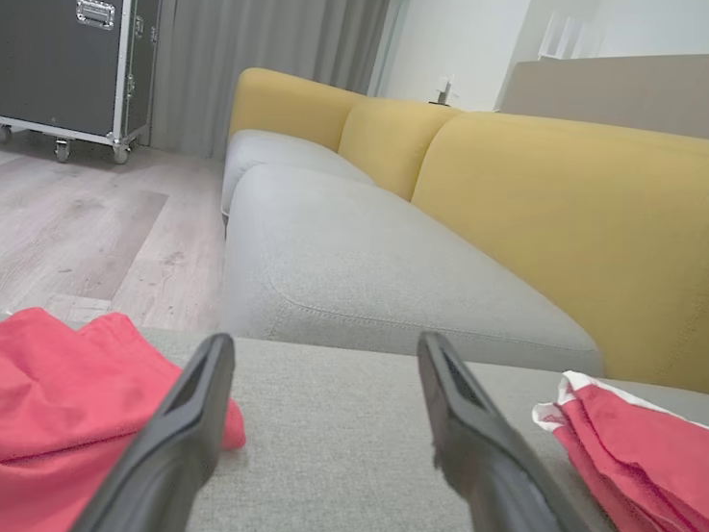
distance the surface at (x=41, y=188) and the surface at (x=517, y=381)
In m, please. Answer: I get 2.01 m.
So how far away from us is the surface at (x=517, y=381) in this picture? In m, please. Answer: I'd estimate 0.44 m.
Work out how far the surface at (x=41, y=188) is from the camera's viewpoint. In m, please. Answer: I'd estimate 1.82 m.
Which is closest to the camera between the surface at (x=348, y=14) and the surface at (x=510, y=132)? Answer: Pretty sure it's the surface at (x=510, y=132).
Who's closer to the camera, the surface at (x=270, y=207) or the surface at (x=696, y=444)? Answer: The surface at (x=696, y=444) sits closer.
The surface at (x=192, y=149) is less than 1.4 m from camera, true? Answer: no
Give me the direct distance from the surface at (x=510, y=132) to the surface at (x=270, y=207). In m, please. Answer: They're about 0.67 m apart.
